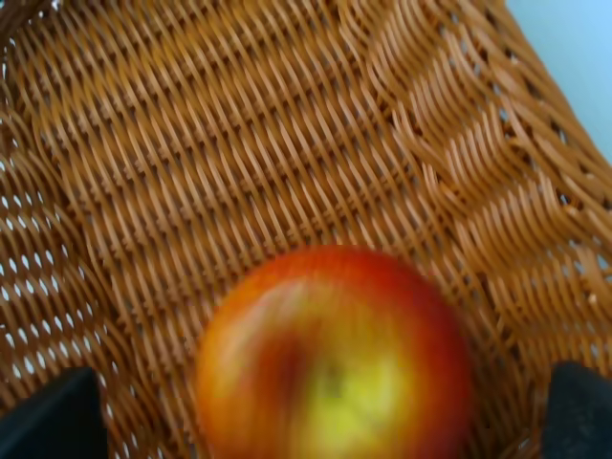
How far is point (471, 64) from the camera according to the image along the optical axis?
18.0 cm

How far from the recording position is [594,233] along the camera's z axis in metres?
0.17

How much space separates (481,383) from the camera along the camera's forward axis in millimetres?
206

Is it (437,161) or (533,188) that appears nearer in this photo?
(533,188)

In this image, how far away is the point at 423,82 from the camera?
7.83 inches

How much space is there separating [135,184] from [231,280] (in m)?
0.05

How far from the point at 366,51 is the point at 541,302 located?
0.11 meters

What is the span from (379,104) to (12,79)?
146mm

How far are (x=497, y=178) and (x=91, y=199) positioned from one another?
149 mm

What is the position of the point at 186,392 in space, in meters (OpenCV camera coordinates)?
(-0.045, 0.059, 0.215)

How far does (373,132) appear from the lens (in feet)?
0.72

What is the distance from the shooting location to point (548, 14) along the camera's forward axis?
23.2cm

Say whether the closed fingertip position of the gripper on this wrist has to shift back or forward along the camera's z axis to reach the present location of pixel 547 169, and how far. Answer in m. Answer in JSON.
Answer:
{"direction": "forward", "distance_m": 0.048}

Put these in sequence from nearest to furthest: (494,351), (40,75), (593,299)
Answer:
(593,299) < (494,351) < (40,75)

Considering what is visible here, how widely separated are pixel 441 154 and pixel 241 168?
7.5cm

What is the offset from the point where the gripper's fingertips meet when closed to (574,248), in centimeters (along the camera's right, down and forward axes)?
(7.5, -2.5, 5.2)

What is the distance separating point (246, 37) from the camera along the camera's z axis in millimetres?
230

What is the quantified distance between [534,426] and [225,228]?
131 millimetres

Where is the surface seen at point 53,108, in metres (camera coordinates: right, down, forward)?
(-0.100, -0.048, 0.231)

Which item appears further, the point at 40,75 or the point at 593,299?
the point at 40,75

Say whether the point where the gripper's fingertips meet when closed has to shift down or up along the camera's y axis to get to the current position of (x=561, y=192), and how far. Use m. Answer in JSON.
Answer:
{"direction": "up", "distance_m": 0.041}

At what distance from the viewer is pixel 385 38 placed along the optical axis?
0.678 feet

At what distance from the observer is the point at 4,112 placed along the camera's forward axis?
0.23 metres

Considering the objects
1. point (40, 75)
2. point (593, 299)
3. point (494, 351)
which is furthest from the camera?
point (40, 75)

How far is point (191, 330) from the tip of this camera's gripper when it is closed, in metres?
0.11

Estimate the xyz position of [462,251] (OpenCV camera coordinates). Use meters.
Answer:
(0.056, 0.008, 0.213)

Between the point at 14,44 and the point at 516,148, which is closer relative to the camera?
the point at 516,148
